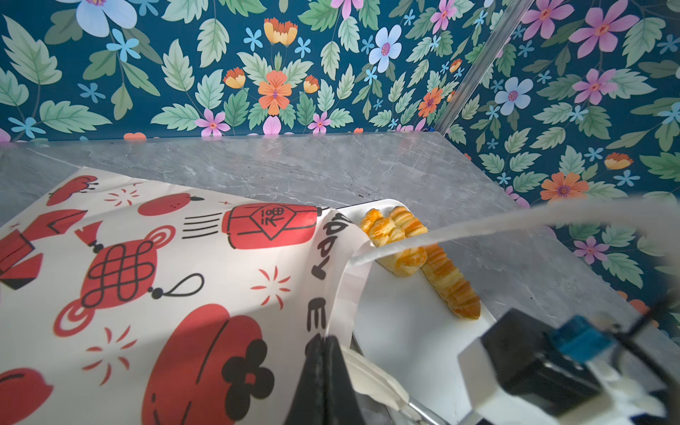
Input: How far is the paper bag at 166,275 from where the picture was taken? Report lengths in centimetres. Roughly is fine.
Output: About 16 centimetres.
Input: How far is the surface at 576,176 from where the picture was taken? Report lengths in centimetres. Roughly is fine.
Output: About 57 centimetres.
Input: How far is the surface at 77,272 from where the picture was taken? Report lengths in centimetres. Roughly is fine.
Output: About 17 centimetres.
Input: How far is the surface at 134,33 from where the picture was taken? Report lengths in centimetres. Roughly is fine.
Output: About 34 centimetres.
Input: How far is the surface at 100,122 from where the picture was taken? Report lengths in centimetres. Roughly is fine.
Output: About 39 centimetres.
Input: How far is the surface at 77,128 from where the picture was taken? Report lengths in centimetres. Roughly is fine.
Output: About 38 centimetres.
